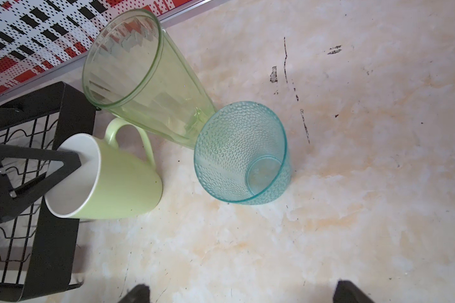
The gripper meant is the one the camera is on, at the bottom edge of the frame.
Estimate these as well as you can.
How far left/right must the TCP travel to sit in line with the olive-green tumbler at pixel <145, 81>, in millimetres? left by 74 mm
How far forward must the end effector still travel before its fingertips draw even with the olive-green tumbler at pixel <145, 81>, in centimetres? 11.3 cm
